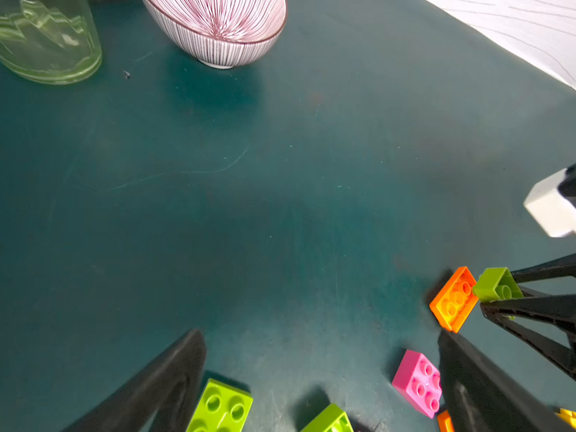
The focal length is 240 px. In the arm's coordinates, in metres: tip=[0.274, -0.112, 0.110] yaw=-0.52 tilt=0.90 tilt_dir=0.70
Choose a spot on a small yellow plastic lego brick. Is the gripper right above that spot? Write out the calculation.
Small yellow plastic lego brick: at (572, 417)
Where the gripper would land: (271, 328)
Gap right in the picture ≈ 0.329 m
Gap up in the picture ≈ -0.092 m
Picture right, in the arm's axes = (cos(yaw), sin(yaw)) = (cos(-0.52), sin(-0.52)) = (0.868, -0.497)
Picture up, in the arm's axes = (-sin(yaw), cos(yaw)) = (0.497, 0.868)
Move = gap right × picture right + gap up × picture up = 0.329 × (0.868, -0.497) + (-0.092) × (0.497, 0.868) = (0.240, -0.243) m
New position = tip + move = (0.274, -0.112) + (0.240, -0.243) = (0.514, -0.355) m
Distance to move = √(0.240² + (-0.243)²) = 0.342 m
Lined up (within 0.02 m)? 0.342 ≥ 0.02, so no
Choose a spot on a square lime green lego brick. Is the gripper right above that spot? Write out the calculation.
Square lime green lego brick: at (222, 410)
Where the gripper would land: (271, 328)
Gap right in the picture ≈ -0.028 m
Gap up in the picture ≈ -0.042 m
Picture right, in the arm's axes = (cos(yaw), sin(yaw)) = (cos(-0.52), sin(-0.52)) = (0.868, -0.497)
Picture up, in the arm's axes = (-sin(yaw), cos(yaw)) = (0.497, 0.868)
Move = gap right × picture right + gap up × picture up = -0.028 × (0.868, -0.497) + (-0.042) × (0.497, 0.868) = (-0.045, -0.023) m
New position = tip + move = (0.274, -0.112) + (-0.045, -0.023) = (0.229, -0.135) m
Distance to move = √((-0.045)² + (-0.023)²) = 0.051 m
Lined up (within 0.02 m)? 0.051 ≥ 0.02, so no
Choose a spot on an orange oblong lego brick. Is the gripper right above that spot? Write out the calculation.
Orange oblong lego brick: at (455, 300)
Where the gripper would land: (271, 328)
Gap right in the picture ≈ 0.179 m
Gap up in the picture ≈ 0.019 m
Picture right, in the arm's axes = (cos(yaw), sin(yaw)) = (cos(-0.52), sin(-0.52)) = (0.868, -0.497)
Picture up, in the arm's axes = (-sin(yaw), cos(yaw)) = (0.497, 0.868)
Move = gap right × picture right + gap up × picture up = 0.179 × (0.868, -0.497) + 0.019 × (0.497, 0.868) = (0.165, -0.072) m
New position = tip + move = (0.274, -0.112) + (0.165, -0.072) = (0.439, -0.184) m
Distance to move = √(0.165² + (-0.072)²) = 0.180 m
Lined up (within 0.02 m)? 0.180 ≥ 0.02, so no
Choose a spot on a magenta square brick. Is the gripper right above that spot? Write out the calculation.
Magenta square brick: at (417, 378)
Where the gripper would land: (271, 328)
Gap right in the picture ≈ 0.117 m
Gap up in the picture ≈ -0.038 m
Picture right, in the arm's axes = (cos(yaw), sin(yaw)) = (cos(-0.52), sin(-0.52)) = (0.868, -0.497)
Picture up, in the arm's axes = (-sin(yaw), cos(yaw)) = (0.497, 0.868)
Move = gap right × picture right + gap up × picture up = 0.117 × (0.868, -0.497) + (-0.038) × (0.497, 0.868) = (0.083, -0.091) m
New position = tip + move = (0.274, -0.112) + (0.083, -0.091) = (0.357, -0.203) m
Distance to move = √(0.083² + (-0.091)²) = 0.123 m
Lined up (within 0.02 m)? 0.123 ≥ 0.02, so no
